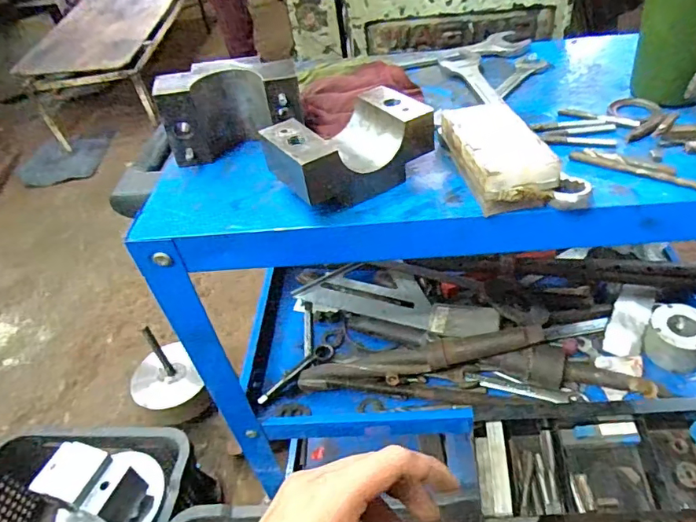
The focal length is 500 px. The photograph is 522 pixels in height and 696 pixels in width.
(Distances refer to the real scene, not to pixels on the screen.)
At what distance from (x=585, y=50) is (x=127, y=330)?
1.148 meters

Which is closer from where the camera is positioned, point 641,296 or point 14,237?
point 641,296

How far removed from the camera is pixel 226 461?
39.35 inches

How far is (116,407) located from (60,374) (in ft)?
0.786

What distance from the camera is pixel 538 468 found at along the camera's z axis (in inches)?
22.84

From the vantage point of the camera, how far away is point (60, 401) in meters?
1.199

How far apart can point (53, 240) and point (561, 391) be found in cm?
158.7

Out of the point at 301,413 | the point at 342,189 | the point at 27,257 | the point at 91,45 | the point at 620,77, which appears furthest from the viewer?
the point at 91,45

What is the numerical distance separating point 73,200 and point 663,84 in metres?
1.730

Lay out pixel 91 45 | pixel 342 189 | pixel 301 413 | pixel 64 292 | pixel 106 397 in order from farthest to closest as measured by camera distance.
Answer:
pixel 91 45 > pixel 64 292 > pixel 106 397 > pixel 301 413 > pixel 342 189

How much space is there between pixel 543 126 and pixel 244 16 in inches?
72.58

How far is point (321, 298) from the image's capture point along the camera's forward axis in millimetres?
782

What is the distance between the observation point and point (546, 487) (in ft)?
1.872

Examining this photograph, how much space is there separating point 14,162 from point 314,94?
6.023 ft

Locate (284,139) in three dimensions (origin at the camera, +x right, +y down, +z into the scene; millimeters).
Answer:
(-49, -96, 396)

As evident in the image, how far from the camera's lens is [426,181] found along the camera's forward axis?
0.431m

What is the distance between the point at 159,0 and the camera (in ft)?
7.590

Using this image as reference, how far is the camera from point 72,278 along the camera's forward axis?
58.91 inches

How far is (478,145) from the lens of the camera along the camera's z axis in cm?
38.2

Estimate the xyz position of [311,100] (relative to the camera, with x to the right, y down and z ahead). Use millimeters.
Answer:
(-37, -164, 511)

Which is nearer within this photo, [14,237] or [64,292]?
[64,292]

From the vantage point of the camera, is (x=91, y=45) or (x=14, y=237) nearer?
(x=14, y=237)

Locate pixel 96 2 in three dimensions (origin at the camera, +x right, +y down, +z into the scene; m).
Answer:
(-1.087, -1.123, 2.248)
